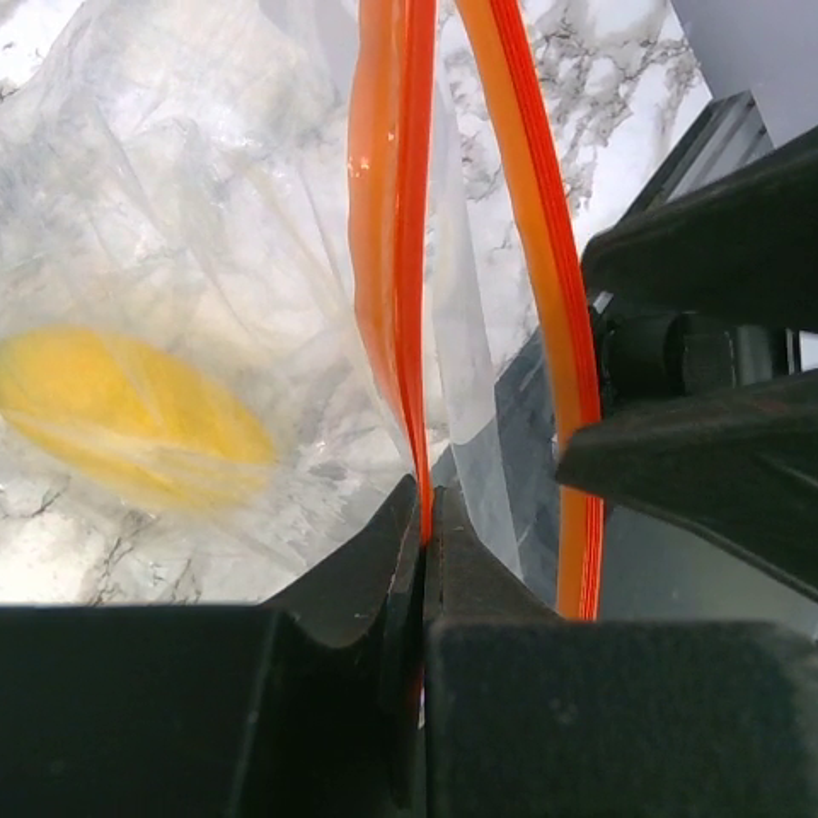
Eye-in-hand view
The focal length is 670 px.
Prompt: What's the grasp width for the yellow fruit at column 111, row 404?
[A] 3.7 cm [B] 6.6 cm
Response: B

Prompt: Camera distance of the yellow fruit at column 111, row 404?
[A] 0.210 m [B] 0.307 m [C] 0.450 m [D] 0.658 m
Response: B

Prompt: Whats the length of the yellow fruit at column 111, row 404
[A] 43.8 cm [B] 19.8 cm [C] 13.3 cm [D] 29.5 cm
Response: C

